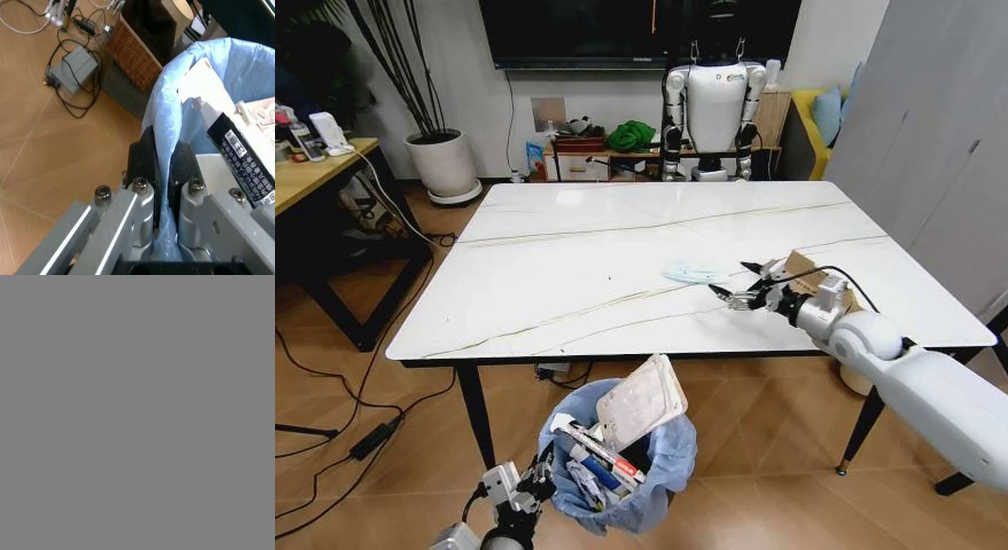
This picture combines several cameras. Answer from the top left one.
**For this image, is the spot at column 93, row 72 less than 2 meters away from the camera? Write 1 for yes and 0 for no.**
1

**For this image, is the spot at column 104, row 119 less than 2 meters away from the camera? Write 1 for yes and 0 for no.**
1

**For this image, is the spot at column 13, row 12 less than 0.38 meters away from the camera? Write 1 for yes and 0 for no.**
0

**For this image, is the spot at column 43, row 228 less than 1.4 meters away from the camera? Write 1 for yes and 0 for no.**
1

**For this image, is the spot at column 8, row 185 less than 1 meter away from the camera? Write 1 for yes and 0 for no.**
1

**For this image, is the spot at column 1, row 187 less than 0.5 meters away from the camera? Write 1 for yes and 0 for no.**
0

